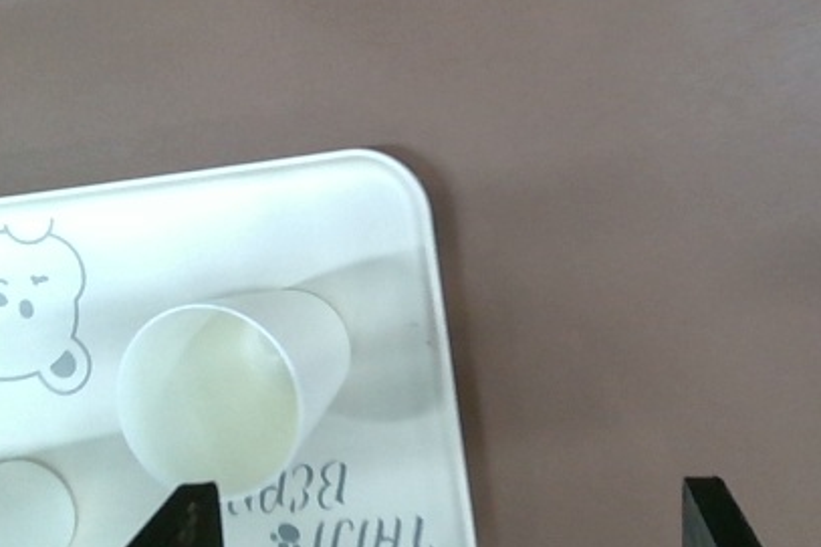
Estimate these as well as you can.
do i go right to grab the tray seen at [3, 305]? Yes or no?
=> No
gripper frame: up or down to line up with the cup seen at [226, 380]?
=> Down
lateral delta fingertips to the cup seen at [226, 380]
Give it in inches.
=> 4.5 in left
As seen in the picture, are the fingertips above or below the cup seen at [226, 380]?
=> Below
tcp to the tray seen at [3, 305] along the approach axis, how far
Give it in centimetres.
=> 23.6 cm
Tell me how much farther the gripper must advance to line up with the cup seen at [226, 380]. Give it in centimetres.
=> 19.4 cm
